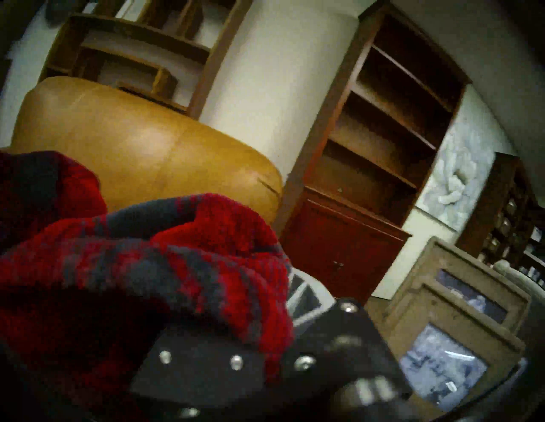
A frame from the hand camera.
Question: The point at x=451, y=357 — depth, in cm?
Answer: I'd estimate 27.5 centimetres.

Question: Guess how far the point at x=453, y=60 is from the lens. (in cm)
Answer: Around 115.4 centimetres.

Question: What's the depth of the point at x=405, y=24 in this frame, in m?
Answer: It's roughly 1.101 metres from the lens.

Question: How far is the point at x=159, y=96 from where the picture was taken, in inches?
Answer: Maybe 41.1 inches.

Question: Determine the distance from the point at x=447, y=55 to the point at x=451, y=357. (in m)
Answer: My estimate is 1.906 metres.

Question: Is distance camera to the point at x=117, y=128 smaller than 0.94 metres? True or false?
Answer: true

